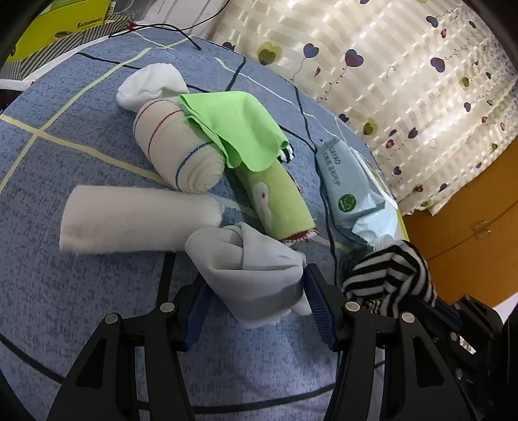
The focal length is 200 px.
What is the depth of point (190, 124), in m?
0.112
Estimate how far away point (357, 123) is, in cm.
63.4
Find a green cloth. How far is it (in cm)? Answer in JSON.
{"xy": [236, 129], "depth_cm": 13.0}
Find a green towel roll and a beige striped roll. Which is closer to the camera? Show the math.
Green towel roll: pixel (278, 200), depth ~ 12.9 cm
Beige striped roll: pixel (178, 155), depth ~ 10.7 cm
Comparison: 10.7 < 12.9
Closer to the camera: beige striped roll
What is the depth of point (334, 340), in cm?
6.3
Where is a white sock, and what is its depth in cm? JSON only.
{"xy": [152, 84], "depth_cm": 11.3}
